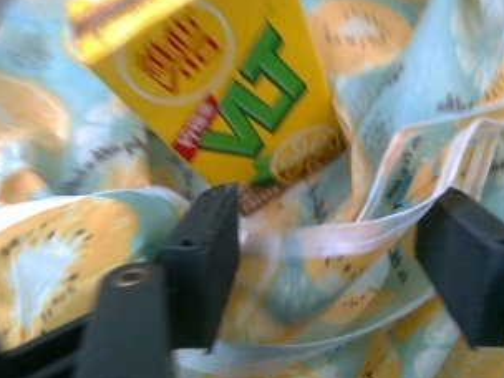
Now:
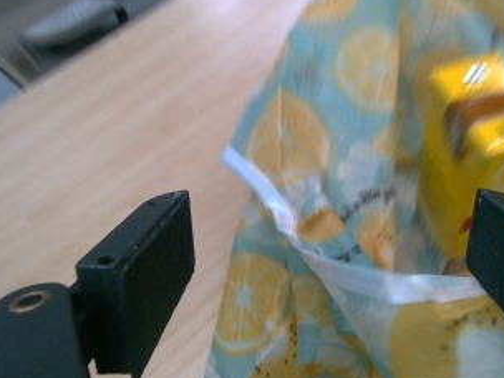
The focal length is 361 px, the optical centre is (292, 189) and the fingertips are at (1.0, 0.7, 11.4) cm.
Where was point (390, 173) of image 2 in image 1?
[132, 126]
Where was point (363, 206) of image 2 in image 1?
[102, 163]
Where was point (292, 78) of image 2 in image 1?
[7, 58]
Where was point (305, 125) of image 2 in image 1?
[33, 101]
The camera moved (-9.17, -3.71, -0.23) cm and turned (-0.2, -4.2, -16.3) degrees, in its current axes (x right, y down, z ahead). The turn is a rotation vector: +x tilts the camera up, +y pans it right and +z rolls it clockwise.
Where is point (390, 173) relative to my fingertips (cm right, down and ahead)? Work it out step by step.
Match in image 1: (132, 126)
Lens distortion: small
With the camera's turn undone = (132, 126) rotated by (0.2, 4.2, 16.3) degrees = (186, 89)
Shift in x = 186 − 390 = -204 px
Pixels from centre = 186 − 292 = -106 px
Depth = (focal length × move right − pixels from centre × move ahead) ÷ shift = (361 × (-9.17) − (-106) × (-0.23)) ÷ (-204) = (-3310.37 − 24.38) ÷ (-204) = -3334.75 ÷ (-204) = 16.3 cm
Right of the camera = (x − centre x) × depth ÷ focal length = (390 − 292) × 16.3 ÷ 361 = 4.4 cm
Down from the camera = (y − centre y) × depth ÷ focal length = (173 − 189) × 16.3 ÷ 361 = -0.7 cm
From the fingertips = (right, down, depth) − fingertips = (4.4, -0.7, 16.3) − (1.0, 0.7, 11.4) = (3.4, -1.4, 4.9) cm
If I closed now, would that point be between the fingertips? no
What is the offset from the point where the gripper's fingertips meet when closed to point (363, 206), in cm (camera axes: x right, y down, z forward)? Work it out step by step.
Match in image 1: (102, 163)
Lens distortion: small
With the camera's turn undone = (102, 163) rotated by (0.2, 4.2, 16.3) degrees = (149, 116)
Shift in x = 149 − 363 = -214 px
Pixels from centre = 149 − 292 = -143 px
Depth = (focal length × move right − pixels from centre × move ahead) ÷ shift = (361 × (-9.17) − (-143) × (-0.23)) ÷ (-214) = (-3310.37 − 32.89) ÷ (-214) = -3343.26 ÷ (-214) = 15.6 cm
Right of the camera = (x − centre x) × depth ÷ focal length = (363 − 292) × 15.6 ÷ 361 = 3.1 cm
Down from the camera = (y − centre y) × depth ÷ focal length = (206 − 189) × 15.6 ÷ 361 = 0.7 cm
From the fingertips = (right, down, depth) − fingertips = (3.1, 0.7, 15.6) − (1.0, 0.7, 11.4) = (2.1, 0.0, 4.2) cm
If I closed now, would that point be between the fingertips? no
